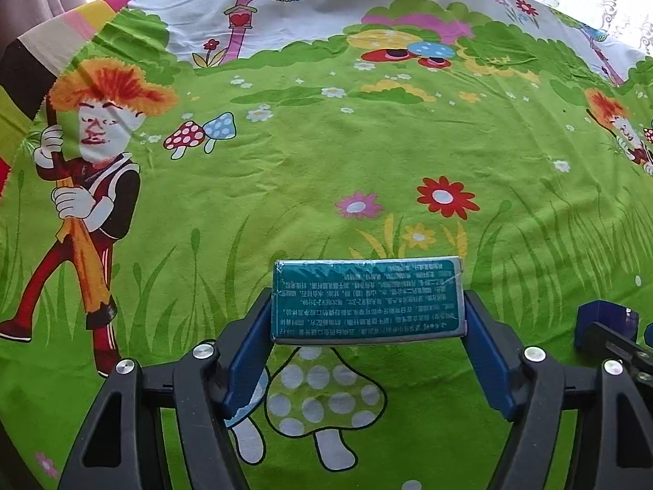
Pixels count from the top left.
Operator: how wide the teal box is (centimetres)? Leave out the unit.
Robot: 2.9
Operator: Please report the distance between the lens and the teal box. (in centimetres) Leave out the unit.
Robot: 9.8
